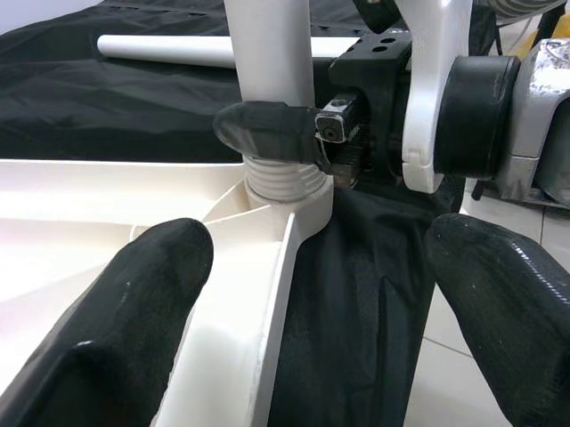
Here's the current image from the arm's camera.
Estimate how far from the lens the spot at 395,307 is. 191 millimeters.
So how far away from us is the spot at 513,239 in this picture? 72 millimeters.
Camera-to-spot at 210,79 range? 358 millimeters.
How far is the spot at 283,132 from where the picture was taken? 162 millimeters.
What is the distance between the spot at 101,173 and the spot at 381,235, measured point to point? 182 millimeters.
